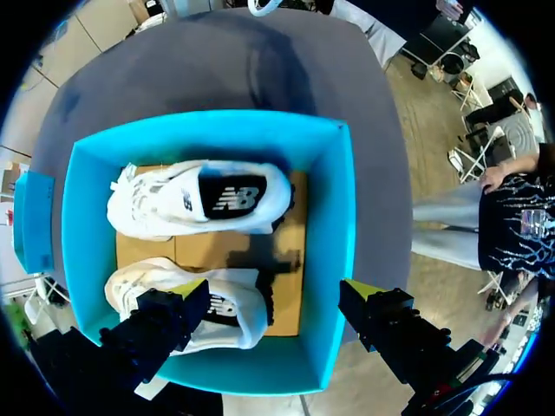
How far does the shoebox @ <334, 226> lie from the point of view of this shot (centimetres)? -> 17.6 cm
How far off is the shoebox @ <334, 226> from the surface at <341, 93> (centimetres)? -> 31.1 cm
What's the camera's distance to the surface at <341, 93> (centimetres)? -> 31.3 cm
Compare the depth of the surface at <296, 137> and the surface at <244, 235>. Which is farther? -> the surface at <244, 235>
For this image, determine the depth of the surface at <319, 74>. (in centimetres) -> 31.3 cm
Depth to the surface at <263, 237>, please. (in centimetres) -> 27.5 cm
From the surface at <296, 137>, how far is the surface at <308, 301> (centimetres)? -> 21.6 cm
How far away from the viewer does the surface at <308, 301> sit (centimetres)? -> 24.0 cm
